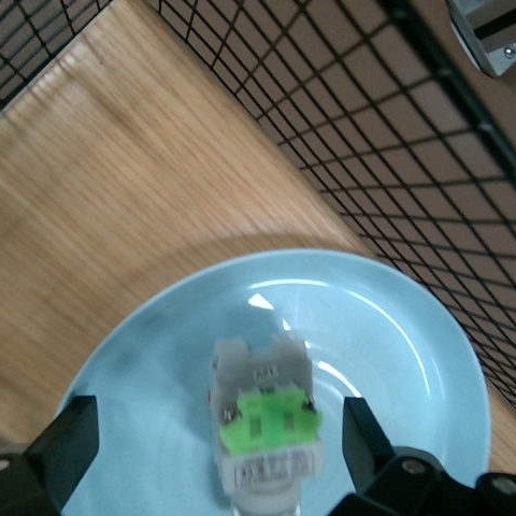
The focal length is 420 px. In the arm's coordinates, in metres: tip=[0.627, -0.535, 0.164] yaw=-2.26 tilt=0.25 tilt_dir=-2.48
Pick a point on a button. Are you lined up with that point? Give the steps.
Button: at (264, 430)
Where the gripper would land: (220, 420)
Gap right in the picture ≈ 0.012 m
Gap up in the picture ≈ 0.007 m (measured in the arm's xy plane; from this camera angle, the point appears below the landing spot)
Picture right, in the arm's axes = (cos(yaw), sin(yaw)) = (cos(-2.26), sin(-2.26)) = (-0.636, -0.772)
Picture up, in the arm's axes = (-sin(yaw), cos(yaw)) = (0.772, -0.636)
Move = gap right · picture right + gap up · picture up = 0.012 · (-0.636, -0.772) + 0.007 · (0.772, -0.636) = (-0.002, -0.014) m
Target = tip + move = (0.627, -0.535) + (-0.002, -0.014) = (0.625, -0.549) m
Length of the move = √((-0.002)² + (-0.014)²) = 0.014 m
Lined up (within 0.02 m)? 0.014 < 0.02, so yes
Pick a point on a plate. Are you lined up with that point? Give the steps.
Plate: at (404, 355)
Where the gripper would land: (220, 420)
Gap right in the picture ≈ 0.084 m
Gap up in the picture ≈ 0.017 m
Picture right, in the arm's axes = (cos(yaw), sin(yaw)) = (cos(-2.26), sin(-2.26)) = (-0.636, -0.772)
Picture up, in the arm's axes = (-sin(yaw), cos(yaw)) = (0.772, -0.636)
Move = gap right · picture right + gap up · picture up = 0.084 · (-0.636, -0.772) + 0.017 · (0.772, -0.636) = (-0.040, -0.076) m
Target = tip + move = (0.627, -0.535) + (-0.040, -0.076) = (0.587, -0.611) m
Length of the move = √((-0.040)² + (-0.076)²) = 0.086 m
Lined up (within 0.02 m)? 0.086 ≥ 0.02, so no
